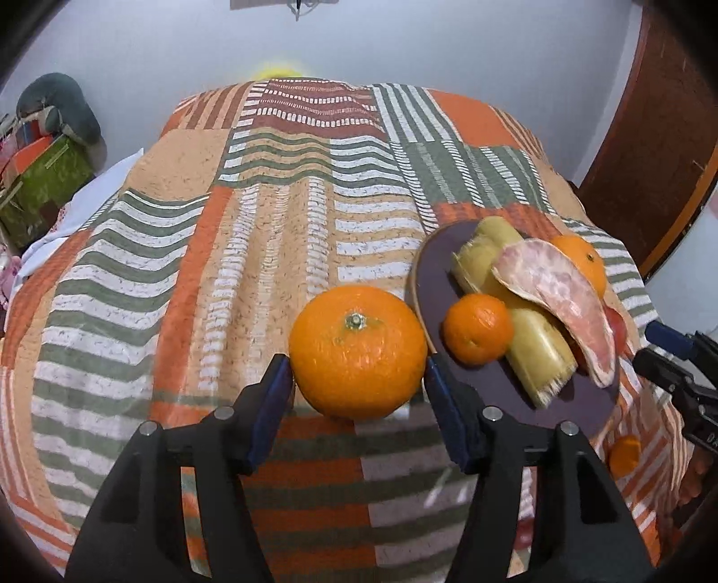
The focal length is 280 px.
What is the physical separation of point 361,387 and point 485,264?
0.105 metres

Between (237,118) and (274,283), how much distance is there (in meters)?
0.249

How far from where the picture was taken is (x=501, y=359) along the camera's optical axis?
0.148 metres

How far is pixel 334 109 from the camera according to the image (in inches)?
12.78

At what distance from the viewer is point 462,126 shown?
0.338 metres

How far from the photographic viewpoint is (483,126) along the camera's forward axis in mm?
345

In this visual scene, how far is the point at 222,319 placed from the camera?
0.135m

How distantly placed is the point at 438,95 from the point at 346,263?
40.4 centimetres

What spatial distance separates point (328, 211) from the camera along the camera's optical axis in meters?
0.212

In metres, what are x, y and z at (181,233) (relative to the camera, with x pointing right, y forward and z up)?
(-0.136, 0.174, 0.042)

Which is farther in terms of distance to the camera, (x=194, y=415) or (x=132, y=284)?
(x=132, y=284)

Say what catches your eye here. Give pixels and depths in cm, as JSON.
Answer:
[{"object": "small mandarin", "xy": [478, 329], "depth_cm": 12.0}, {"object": "dark plate", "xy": [431, 269], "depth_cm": 16.8}, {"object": "large orange", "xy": [358, 352], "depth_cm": 10.0}, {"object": "peeled pomelo segment", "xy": [557, 287], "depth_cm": 12.3}, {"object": "striped patchwork blanket", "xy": [225, 251], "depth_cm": 16.5}]

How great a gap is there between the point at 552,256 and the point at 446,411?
110 mm

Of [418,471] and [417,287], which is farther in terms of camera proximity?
[417,287]

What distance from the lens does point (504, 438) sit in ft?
0.200

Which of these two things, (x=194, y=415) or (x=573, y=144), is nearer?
(x=194, y=415)

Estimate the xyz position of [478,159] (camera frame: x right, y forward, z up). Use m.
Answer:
(0.154, 0.308, 0.168)

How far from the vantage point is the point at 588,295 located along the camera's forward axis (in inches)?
4.70
